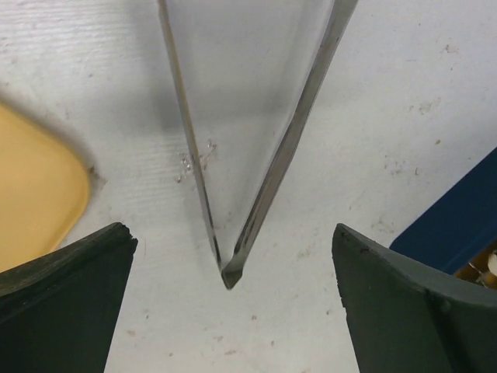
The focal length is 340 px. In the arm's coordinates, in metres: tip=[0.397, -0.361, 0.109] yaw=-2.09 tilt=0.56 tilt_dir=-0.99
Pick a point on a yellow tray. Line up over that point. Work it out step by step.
Yellow tray: at (1, 180)
Spot straight below the gripper: (196, 164)
Error right in the picture ≈ -0.121 m
Error up in the picture ≈ 0.000 m
Picture right, in the arm's axes = (cos(yaw), sin(yaw)) = (cos(-2.09), sin(-2.09)) = (-0.496, -0.868)
Picture up, in the arm's axes = (-sin(yaw), cos(yaw)) = (0.868, -0.496)
Move = error right * picture right + error up * picture up = -0.121 * (-0.496, -0.868) + 0.000 * (0.868, -0.496) = (0.060, 0.105) m
Goal = tip + move = (0.397, -0.361) + (0.060, 0.105) = (0.457, -0.256) m
Length of the move = sqrt(0.060^2 + 0.105^2) = 0.121 m
Lined up before the move (within 0.02 m)? 0.121 >= 0.02, so no
